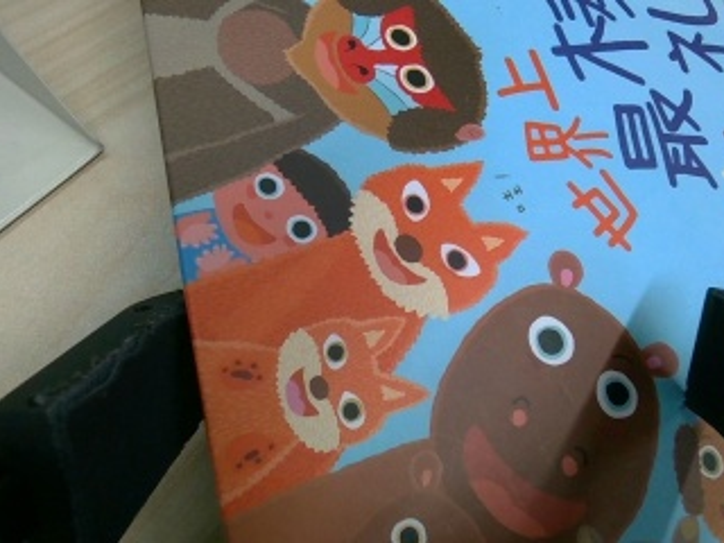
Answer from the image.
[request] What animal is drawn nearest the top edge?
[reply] a monkey with a red face
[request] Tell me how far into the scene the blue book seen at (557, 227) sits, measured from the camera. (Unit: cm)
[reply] 9.1
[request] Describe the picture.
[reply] A children's book with a light blue cover showing cartoon animals, a child and Chinese writing lies on a pale wooden surface between black gripper fingers.
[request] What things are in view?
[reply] picture book, black gripper fingers, wooden surface, pale grey object
